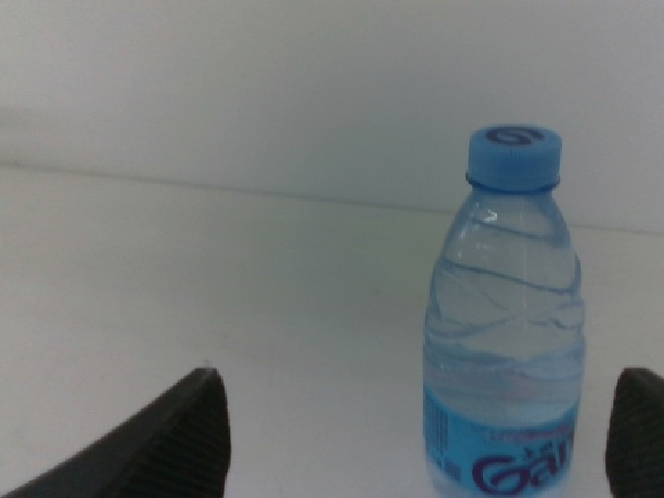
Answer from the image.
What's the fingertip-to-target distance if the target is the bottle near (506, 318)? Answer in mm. 122
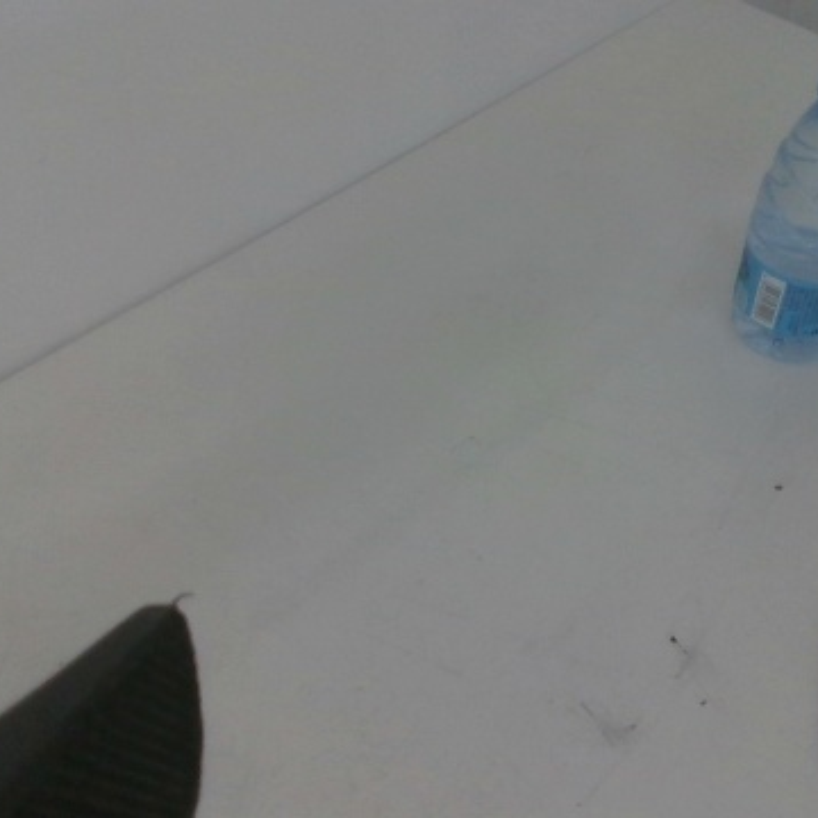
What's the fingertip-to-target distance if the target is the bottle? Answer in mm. 421
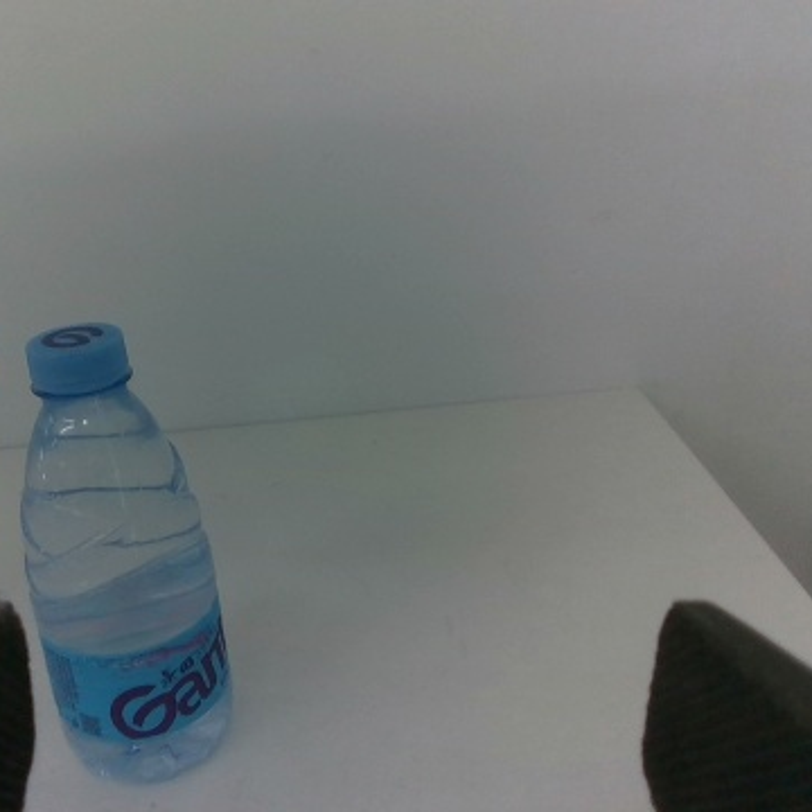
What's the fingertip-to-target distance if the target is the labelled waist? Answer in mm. 241
